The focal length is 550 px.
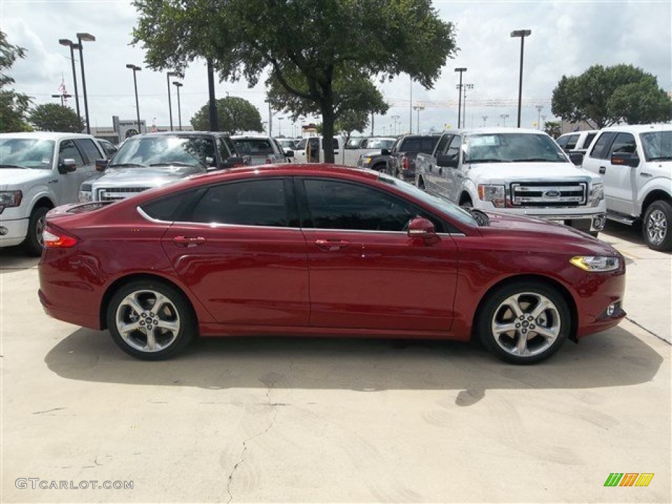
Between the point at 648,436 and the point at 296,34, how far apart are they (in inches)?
477

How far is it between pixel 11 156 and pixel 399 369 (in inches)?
310

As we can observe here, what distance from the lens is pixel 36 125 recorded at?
49.1 metres

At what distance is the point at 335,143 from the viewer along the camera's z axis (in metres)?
21.9

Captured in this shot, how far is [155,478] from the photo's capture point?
3025 mm

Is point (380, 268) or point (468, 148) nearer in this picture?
point (380, 268)

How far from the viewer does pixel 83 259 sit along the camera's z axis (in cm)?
437

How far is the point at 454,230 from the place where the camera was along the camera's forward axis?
14.1 feet

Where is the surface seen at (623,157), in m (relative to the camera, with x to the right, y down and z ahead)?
(4.75, -1.57, 9.09)

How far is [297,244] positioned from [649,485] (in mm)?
2695

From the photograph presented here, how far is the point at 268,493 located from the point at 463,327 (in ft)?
6.82

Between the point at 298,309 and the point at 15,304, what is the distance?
3.79 metres

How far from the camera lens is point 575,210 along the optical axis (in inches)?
304

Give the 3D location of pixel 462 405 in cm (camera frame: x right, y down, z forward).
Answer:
(87, 106, 379)

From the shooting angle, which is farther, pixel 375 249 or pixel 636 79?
pixel 636 79

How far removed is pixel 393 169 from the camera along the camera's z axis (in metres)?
17.6

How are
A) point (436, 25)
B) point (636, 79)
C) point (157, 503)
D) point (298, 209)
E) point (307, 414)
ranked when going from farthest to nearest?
1. point (636, 79)
2. point (436, 25)
3. point (298, 209)
4. point (307, 414)
5. point (157, 503)

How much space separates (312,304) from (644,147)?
7.57 metres

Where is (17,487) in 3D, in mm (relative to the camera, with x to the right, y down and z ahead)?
(-1718, 1268, 2969)

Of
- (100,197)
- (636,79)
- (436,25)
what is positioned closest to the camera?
(100,197)

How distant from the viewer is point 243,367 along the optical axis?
4438mm

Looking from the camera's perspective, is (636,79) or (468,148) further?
(636,79)

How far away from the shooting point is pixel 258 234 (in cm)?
429
